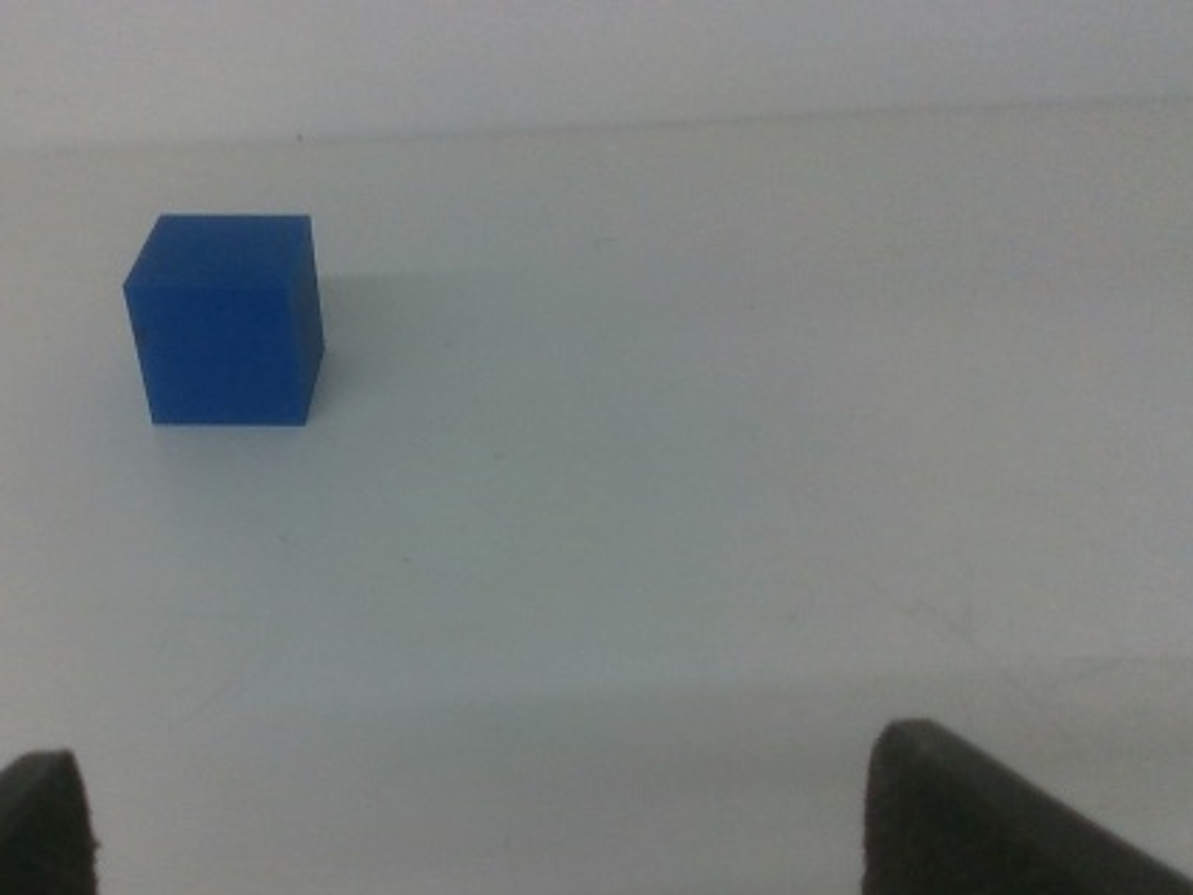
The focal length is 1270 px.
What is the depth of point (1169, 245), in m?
0.479
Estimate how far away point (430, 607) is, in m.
0.329
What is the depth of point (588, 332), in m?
0.443
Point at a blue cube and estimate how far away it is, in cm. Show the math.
Position in the image: (220, 284)
Edges: (223, 217), (223, 422)
Size in the image = 422 - 217 = 205 px
True size: about 6.4 cm
Distance = focal length * true size / size in the image = 1270 * 6.4 / 205 = 39.6 cm
